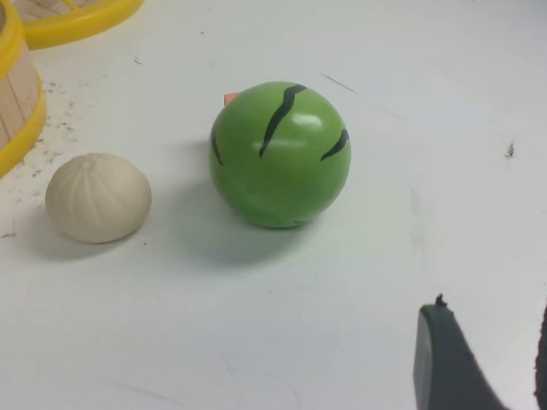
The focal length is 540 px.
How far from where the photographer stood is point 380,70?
0.431 metres

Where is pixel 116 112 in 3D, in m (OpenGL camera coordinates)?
(-0.110, 0.065, -0.385)

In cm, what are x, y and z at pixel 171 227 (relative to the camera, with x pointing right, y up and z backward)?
(-5.7, -1.2, -30.1)

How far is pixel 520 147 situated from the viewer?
0.357m

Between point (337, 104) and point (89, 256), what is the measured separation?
0.207 m

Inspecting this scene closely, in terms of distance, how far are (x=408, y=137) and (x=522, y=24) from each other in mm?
225

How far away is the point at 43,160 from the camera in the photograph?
34.5cm

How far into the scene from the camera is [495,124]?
377mm

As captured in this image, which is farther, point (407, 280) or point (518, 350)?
point (407, 280)

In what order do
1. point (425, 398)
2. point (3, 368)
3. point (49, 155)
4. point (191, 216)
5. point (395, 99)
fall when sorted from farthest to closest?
1. point (395, 99)
2. point (49, 155)
3. point (191, 216)
4. point (3, 368)
5. point (425, 398)

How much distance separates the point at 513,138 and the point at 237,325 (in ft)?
0.768

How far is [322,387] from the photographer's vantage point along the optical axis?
230mm

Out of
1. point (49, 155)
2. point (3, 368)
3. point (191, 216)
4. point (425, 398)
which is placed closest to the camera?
point (425, 398)

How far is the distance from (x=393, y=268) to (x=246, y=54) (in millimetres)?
247

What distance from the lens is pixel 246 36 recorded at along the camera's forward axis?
0.473 m

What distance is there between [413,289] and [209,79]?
238 millimetres

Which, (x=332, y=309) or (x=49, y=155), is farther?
(x=49, y=155)

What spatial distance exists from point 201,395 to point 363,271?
10.3cm

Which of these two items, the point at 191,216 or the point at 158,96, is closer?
the point at 191,216

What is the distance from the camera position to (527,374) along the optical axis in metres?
0.235

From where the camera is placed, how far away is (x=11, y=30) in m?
0.335

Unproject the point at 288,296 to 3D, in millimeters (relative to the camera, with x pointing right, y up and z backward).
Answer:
(7, -45, -266)

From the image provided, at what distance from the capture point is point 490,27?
1.610 ft
